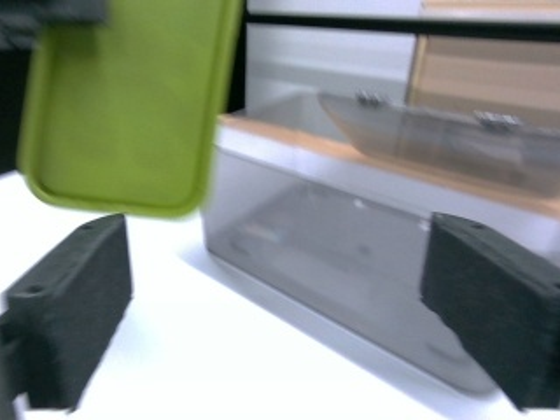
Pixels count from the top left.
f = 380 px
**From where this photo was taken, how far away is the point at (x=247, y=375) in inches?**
Its depth is about 8.5 inches.

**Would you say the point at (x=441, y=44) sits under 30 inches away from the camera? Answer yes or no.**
no

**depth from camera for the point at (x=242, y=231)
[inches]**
10.7 inches or so.

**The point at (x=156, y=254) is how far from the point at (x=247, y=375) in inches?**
About 5.4 inches.

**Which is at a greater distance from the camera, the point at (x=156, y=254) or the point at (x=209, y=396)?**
My answer is the point at (x=156, y=254).

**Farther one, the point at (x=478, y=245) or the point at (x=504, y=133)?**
The point at (x=504, y=133) is farther.

